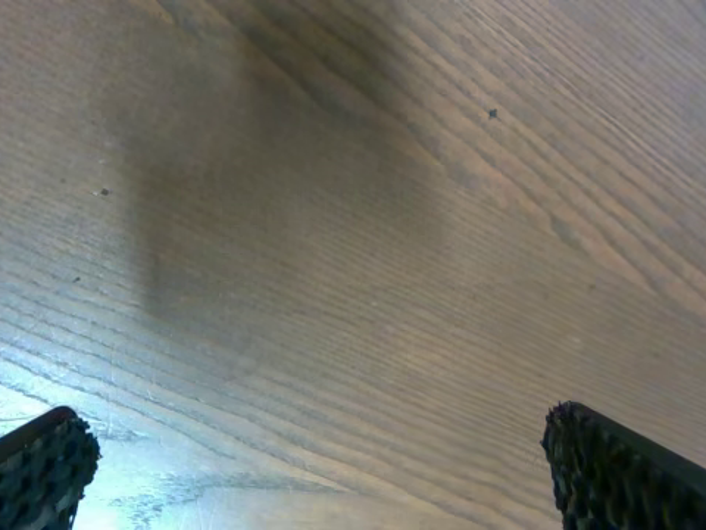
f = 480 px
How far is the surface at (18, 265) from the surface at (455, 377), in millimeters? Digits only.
226
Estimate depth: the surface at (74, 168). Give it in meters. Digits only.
0.199
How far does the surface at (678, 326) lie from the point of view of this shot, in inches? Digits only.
13.8
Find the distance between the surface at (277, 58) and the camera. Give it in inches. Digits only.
9.2
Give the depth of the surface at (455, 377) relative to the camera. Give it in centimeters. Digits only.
27.7
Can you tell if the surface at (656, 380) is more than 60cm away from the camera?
No
